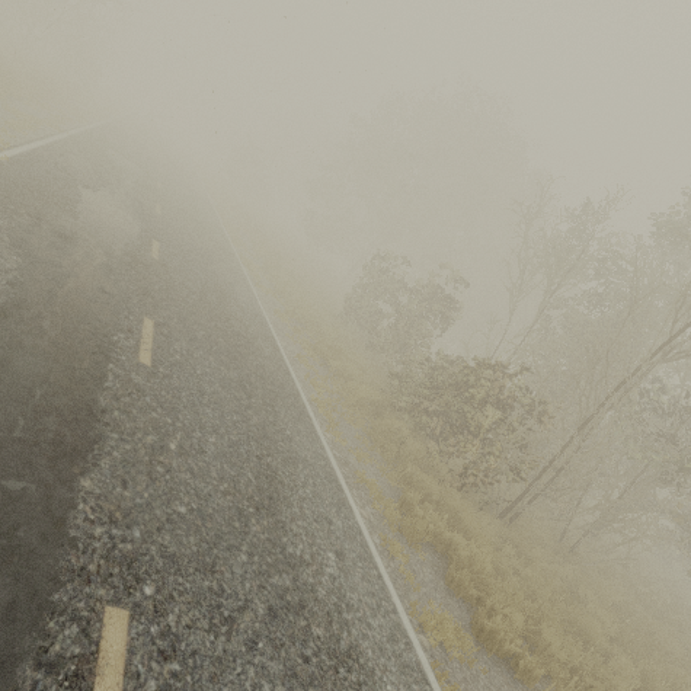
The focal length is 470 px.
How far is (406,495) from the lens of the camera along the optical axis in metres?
8.83

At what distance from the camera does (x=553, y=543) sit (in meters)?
13.3

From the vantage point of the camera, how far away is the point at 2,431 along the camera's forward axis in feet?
12.6

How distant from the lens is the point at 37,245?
7.01 metres

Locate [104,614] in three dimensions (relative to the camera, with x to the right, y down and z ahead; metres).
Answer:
(-1.62, 1.78, 3.26)

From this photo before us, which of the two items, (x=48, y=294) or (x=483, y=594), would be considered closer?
(x=48, y=294)

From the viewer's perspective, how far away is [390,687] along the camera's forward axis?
4.74 m

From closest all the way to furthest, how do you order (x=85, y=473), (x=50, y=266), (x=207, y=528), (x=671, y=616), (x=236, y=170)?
(x=85, y=473) < (x=207, y=528) < (x=50, y=266) < (x=671, y=616) < (x=236, y=170)

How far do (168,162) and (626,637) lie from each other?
31.2 m

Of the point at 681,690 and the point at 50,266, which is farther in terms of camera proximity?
the point at 681,690

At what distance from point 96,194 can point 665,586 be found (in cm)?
2384

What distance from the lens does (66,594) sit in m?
3.18

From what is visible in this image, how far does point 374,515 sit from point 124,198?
11224mm

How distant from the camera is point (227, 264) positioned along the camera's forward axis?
15528 mm

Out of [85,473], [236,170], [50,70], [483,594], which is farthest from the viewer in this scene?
[236,170]

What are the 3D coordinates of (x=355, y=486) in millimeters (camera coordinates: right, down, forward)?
(158, 2408, 8394)

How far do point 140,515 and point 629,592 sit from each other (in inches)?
642

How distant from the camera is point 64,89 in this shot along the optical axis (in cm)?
2413

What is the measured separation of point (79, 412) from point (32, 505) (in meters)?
1.29

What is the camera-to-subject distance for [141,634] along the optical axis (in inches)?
131
